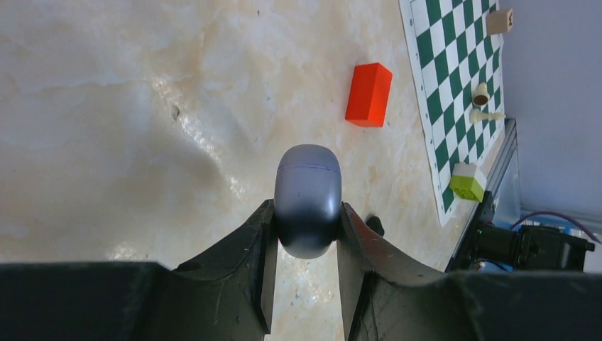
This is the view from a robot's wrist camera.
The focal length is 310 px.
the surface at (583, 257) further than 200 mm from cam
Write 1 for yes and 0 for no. 1
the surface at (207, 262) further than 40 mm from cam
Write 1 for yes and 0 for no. 1
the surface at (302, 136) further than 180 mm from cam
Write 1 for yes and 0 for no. 1
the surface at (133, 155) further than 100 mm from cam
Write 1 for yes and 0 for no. 1
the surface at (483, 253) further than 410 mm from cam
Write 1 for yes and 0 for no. 1
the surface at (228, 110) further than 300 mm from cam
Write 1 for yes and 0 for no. 0
